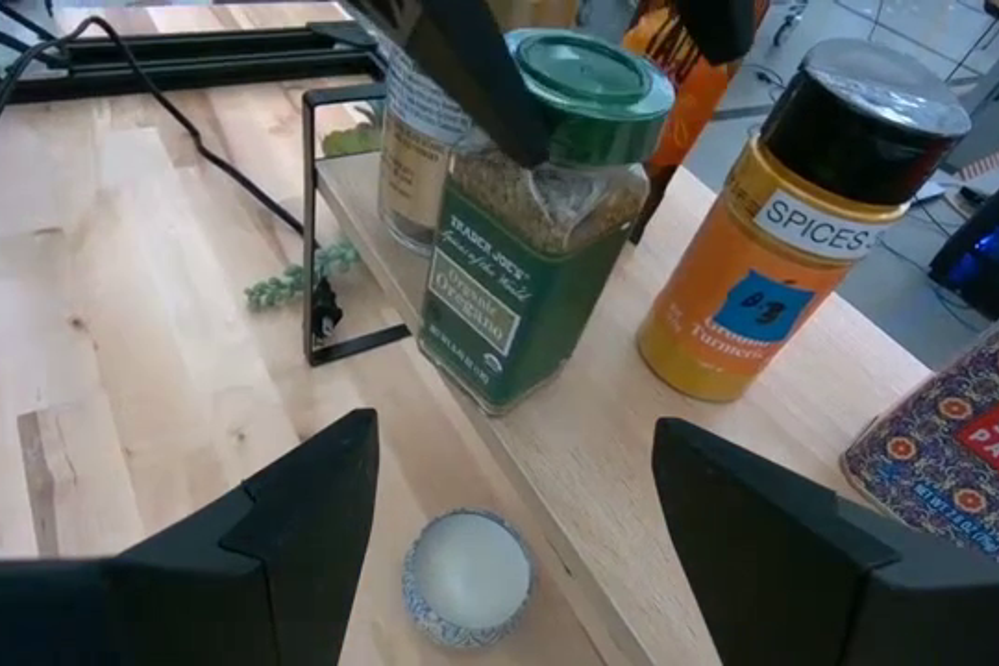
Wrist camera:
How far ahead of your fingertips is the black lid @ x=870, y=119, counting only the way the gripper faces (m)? about 0.059 meters
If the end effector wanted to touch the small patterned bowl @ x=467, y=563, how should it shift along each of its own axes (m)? 0.009 meters left; 0.144 meters down; 0.131 meters forward
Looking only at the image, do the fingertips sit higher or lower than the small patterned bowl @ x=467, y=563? higher
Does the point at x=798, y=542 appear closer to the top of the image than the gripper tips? no
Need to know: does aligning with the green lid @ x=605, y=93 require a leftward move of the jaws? no
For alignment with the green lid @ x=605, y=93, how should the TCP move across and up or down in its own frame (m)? 0.021 meters right; 0.060 meters up
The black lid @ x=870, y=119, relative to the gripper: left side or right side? right
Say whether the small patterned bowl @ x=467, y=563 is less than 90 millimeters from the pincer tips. no
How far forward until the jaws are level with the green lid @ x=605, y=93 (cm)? about 4.6 centimeters
